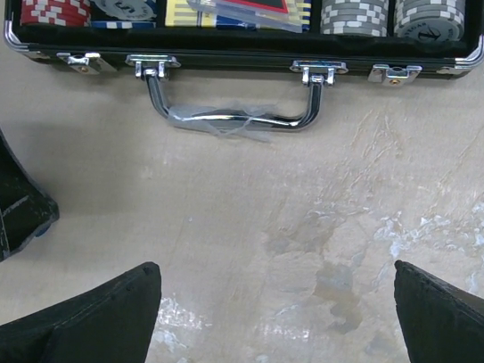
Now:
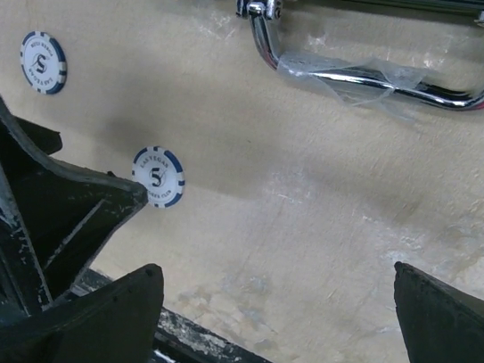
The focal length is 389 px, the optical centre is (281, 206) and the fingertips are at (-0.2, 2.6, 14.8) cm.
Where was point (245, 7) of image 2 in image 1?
[142, 73]
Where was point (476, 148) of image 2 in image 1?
[312, 153]
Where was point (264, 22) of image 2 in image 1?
[157, 82]
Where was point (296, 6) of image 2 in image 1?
[177, 77]
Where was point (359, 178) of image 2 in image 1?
[240, 190]
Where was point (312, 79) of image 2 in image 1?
[195, 121]
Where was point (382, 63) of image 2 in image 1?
[242, 105]
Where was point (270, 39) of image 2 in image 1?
[162, 95]
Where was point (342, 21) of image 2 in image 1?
[209, 85]
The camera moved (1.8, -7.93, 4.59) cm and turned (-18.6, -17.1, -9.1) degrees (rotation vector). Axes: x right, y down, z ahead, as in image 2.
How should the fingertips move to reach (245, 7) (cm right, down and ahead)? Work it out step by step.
Same point in image 1: (142, 73)
Lens distortion: small
Without the rotation = (142, 73) rotated by (18.6, 17.1, 9.1) degrees = (286, -94)
Parallax in y = -94 - 7 = -101 px
Pixels from centre = -94 - 206 = -300 px
Depth = (focal length * move down - pixels from centre * move ahead) / parallax = (389 * (-7.93) - (-300) * 4.59) / (-101) = (-3084.77 - (-1377)) / (-101) = -1707.77 / (-101) = 16.9 cm
Right of the camera = (x - centre x) * depth / focal length = (245 - 281) * 16.9 / 389 = -1.6 cm
Down from the camera = (y - centre y) * depth / focal length = (7 - 206) * 16.9 / 389 = -8.6 cm
From the fingertips = (right, down, depth) - fingertips = (-1.6, -8.6, 16.9) - (-0.2, 2.6, 14.8) = (-1.4, -11.2, 2.1) cm
Would the fingertips close on that exact spot? no
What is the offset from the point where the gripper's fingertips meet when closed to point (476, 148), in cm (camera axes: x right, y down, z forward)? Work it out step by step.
Same point in image 1: (312, 153)
Lens distortion: small
Without the rotation = (312, 153) rotated by (18.6, 17.1, 9.1) degrees = (468, 20)
Parallax in y = 20 - 148 = -128 px
Pixels from centre = 20 - 206 = -186 px
Depth = (focal length * move down - pixels from centre * move ahead) / parallax = (389 * (-7.93) - (-186) * 4.59) / (-128) = (-3084.77 - (-853.74)) / (-128) = -2231.03 / (-128) = 17.4 cm
Right of the camera = (x - centre x) * depth / focal length = (476 - 281) * 17.4 / 389 = 8.7 cm
Down from the camera = (y - centre y) * depth / focal length = (148 - 206) * 17.4 / 389 = -2.6 cm
From the fingertips = (right, down, depth) - fingertips = (8.7, -2.6, 17.4) - (-0.2, 2.6, 14.8) = (8.9, -5.2, 2.6) cm
Would the fingertips close on that exact spot? no
